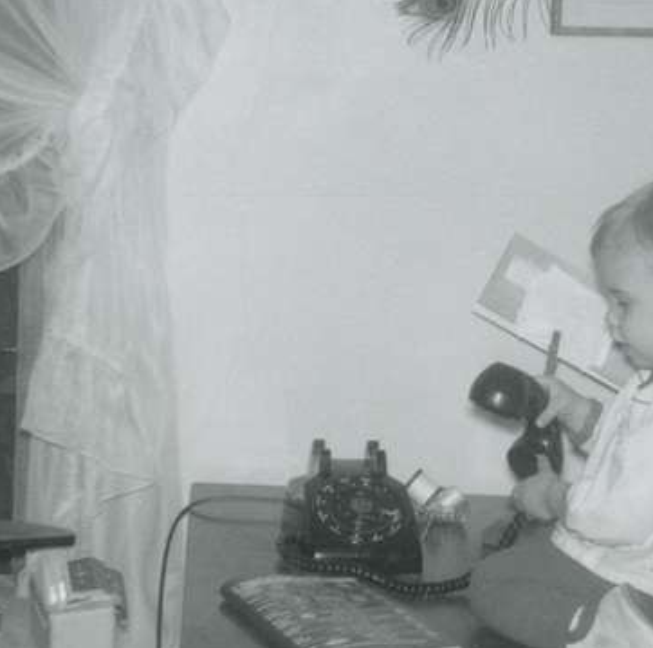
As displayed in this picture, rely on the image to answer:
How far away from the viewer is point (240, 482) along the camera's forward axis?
238 centimetres

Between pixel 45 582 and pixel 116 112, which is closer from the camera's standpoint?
pixel 45 582

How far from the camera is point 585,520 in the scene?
1.87 m

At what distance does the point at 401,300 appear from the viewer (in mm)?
2353

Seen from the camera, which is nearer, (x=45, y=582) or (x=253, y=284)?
(x=45, y=582)

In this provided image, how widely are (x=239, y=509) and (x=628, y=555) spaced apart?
23.7 inches

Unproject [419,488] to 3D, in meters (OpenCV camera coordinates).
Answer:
(0.12, 0.22, 2.20)

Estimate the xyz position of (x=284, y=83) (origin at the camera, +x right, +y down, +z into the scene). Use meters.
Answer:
(-0.06, -0.33, 2.29)

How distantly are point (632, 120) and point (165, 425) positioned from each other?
777mm

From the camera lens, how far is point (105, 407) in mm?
2220

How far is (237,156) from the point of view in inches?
91.1

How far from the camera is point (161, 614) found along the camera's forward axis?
2.28 meters

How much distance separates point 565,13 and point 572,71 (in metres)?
0.08

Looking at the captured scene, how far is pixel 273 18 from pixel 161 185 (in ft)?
0.90

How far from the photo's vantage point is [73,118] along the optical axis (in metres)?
2.17

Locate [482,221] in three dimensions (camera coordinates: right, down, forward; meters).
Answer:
(0.22, -0.15, 2.34)

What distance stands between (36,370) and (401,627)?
2.27ft

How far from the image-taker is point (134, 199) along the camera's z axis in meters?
2.24

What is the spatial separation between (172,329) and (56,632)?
2.13 feet

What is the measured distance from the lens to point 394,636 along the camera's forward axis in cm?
175
